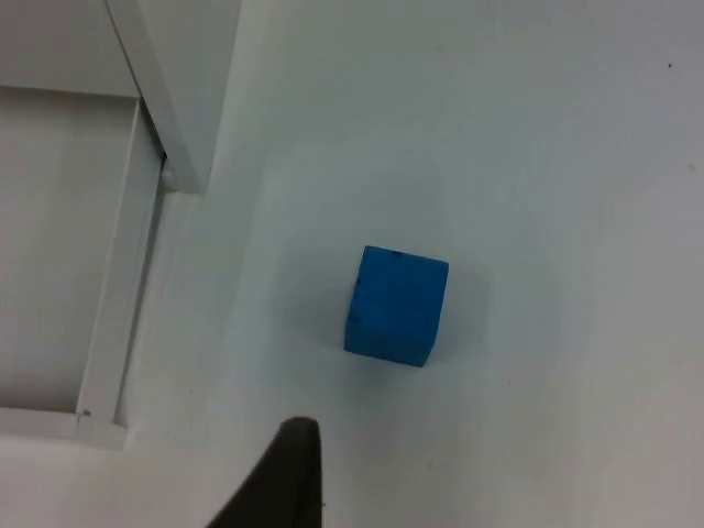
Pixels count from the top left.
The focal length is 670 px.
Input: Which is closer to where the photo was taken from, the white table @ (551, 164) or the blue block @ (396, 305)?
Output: the blue block
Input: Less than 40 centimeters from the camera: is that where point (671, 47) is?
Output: no
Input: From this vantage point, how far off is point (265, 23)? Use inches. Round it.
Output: 21 inches
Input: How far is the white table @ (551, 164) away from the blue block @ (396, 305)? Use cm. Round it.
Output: 19 centimeters
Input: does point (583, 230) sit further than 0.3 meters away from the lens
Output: yes
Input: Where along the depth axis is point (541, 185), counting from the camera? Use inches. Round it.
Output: 19 inches
